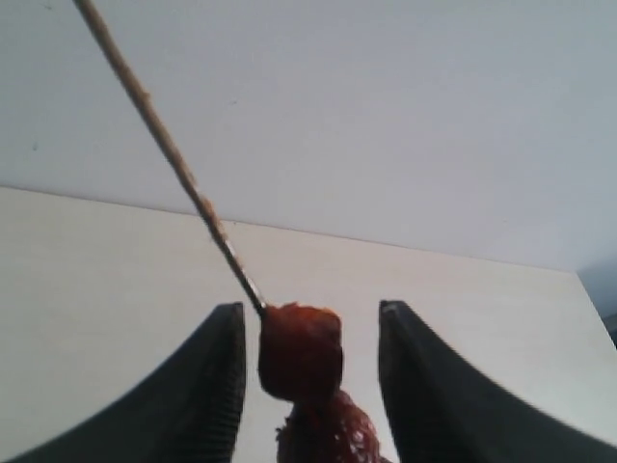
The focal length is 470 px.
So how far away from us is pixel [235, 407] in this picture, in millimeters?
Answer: 105
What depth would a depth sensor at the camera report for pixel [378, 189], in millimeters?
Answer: 412
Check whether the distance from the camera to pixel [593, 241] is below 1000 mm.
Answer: yes
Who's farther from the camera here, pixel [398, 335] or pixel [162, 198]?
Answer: pixel [162, 198]
